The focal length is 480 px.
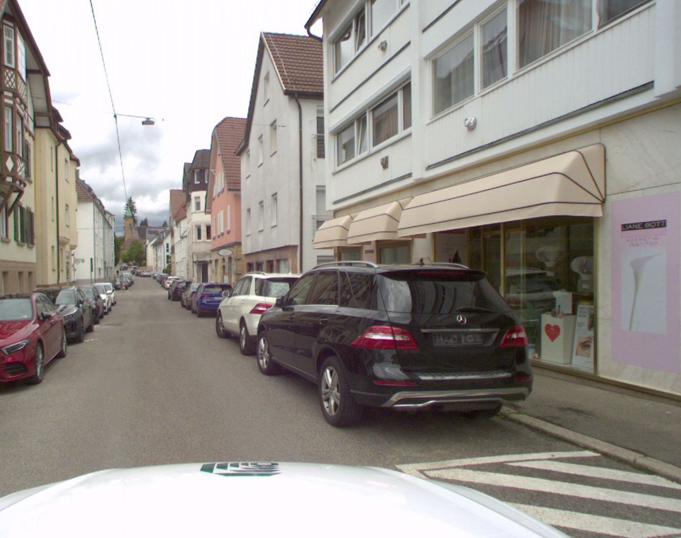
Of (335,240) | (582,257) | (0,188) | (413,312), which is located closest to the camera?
(413,312)

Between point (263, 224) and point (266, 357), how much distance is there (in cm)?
1701

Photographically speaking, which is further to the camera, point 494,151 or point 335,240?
point 335,240

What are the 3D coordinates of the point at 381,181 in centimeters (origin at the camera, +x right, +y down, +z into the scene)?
(84, -206, 1208)

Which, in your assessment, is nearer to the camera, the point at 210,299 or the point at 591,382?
the point at 591,382

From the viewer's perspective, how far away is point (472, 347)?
4.64 m

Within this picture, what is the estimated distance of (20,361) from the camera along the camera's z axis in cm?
593

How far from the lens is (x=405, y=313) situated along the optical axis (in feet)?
15.2

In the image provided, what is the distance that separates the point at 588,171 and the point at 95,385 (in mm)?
7330

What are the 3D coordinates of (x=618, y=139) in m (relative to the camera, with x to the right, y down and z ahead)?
(3.31, -1.58, 6.93)

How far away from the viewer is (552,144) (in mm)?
7826

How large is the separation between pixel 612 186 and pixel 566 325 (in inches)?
88.0

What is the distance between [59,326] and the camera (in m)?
8.63

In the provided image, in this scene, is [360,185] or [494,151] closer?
[494,151]

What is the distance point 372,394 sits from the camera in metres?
4.54

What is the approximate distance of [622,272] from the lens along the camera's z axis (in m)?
6.90

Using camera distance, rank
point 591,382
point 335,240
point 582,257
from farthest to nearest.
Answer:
point 335,240
point 582,257
point 591,382

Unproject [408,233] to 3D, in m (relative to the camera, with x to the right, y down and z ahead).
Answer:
(1.18, -0.67, 9.80)

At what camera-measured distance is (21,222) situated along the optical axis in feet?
63.4

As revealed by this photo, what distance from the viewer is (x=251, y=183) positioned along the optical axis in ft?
83.7

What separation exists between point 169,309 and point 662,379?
847 inches

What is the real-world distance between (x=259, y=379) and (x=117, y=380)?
2220mm

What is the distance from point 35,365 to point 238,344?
5072mm
